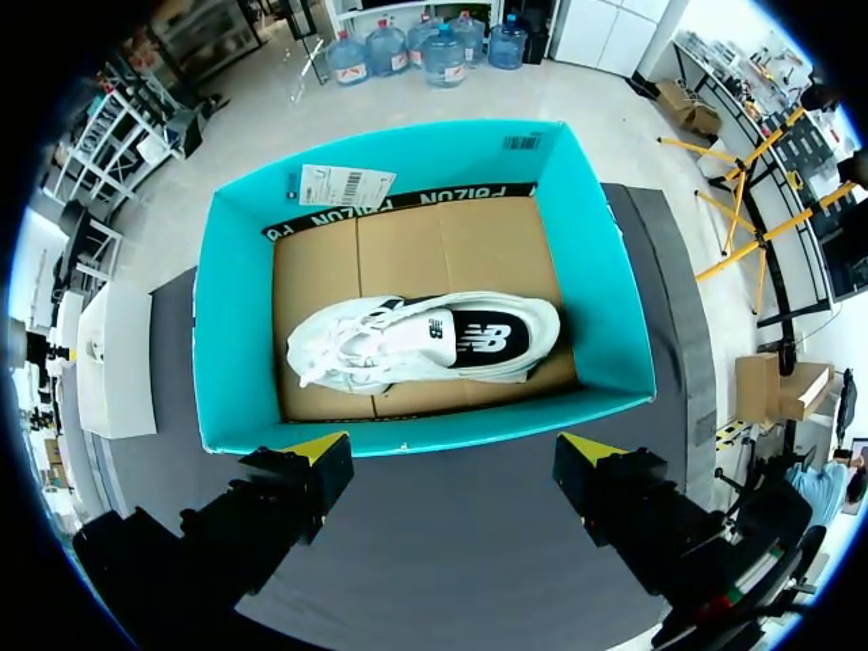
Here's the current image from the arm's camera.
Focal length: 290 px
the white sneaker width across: 0.07 metres.
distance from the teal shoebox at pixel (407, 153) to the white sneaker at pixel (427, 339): 0.20 metres.
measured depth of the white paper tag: 0.28 metres.
